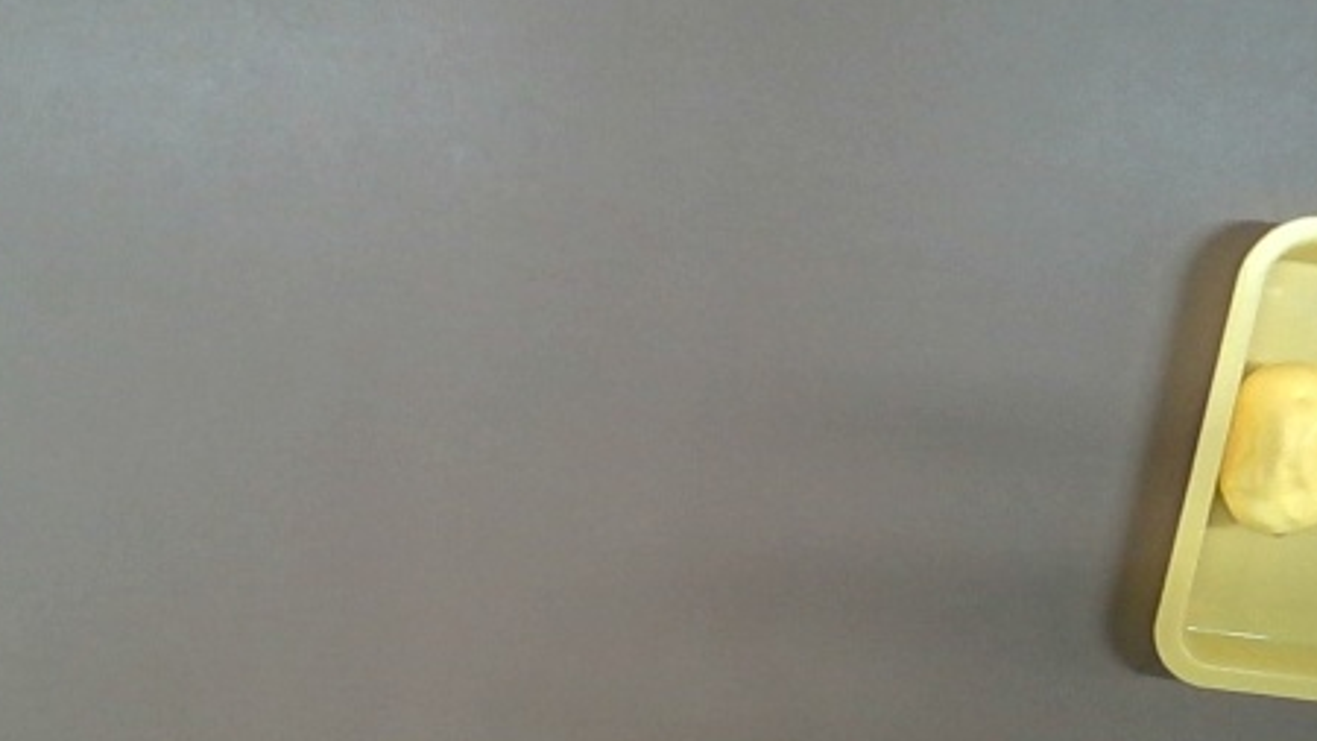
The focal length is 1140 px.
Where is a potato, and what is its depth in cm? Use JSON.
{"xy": [1297, 437], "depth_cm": 58.1}
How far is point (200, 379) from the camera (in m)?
0.65
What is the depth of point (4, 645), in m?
0.69
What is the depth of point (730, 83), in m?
0.60
